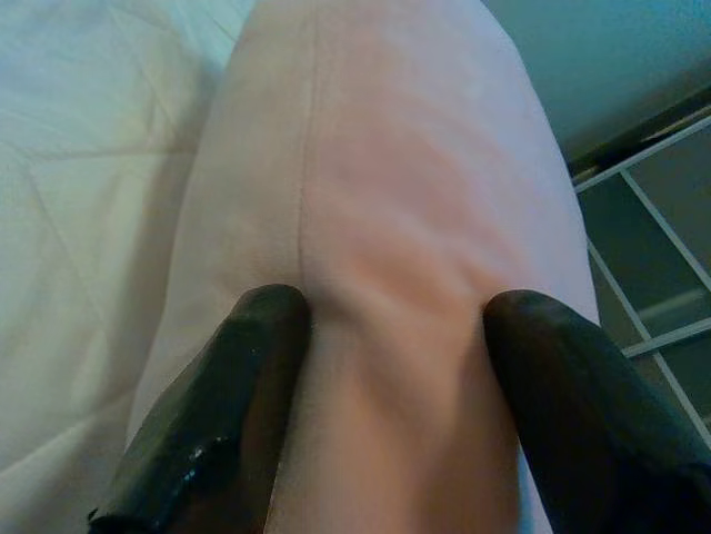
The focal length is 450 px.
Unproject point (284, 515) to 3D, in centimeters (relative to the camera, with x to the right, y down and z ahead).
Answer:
(-1.3, 4.3, 7.7)

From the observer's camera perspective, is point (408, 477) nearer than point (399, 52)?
Yes

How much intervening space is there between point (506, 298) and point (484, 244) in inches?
0.79

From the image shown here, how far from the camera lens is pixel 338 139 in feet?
0.39

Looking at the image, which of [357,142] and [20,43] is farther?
[20,43]

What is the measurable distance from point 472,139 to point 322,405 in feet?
0.29

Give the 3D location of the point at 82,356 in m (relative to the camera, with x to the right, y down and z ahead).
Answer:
(-0.107, 0.034, 0.171)

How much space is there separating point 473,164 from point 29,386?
0.16m

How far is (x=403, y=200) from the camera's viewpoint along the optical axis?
0.358ft

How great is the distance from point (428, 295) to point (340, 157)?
43 mm

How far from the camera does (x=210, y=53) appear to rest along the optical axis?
33.0 cm

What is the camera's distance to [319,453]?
7.9 cm

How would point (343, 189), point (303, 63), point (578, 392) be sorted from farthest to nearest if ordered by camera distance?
1. point (303, 63)
2. point (343, 189)
3. point (578, 392)

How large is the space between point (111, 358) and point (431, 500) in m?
0.15

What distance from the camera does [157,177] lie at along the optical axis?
24.1 cm

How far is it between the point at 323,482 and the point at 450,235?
0.198 feet

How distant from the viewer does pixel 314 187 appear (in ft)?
0.36

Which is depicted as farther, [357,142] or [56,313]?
[56,313]

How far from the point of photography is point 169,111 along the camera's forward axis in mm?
267

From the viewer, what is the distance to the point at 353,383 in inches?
3.35

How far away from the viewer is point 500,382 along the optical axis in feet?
0.29

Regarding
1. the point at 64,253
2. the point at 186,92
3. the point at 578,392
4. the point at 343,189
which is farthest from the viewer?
the point at 186,92

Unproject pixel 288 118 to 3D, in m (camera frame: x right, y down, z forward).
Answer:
(-0.021, -0.043, 0.128)
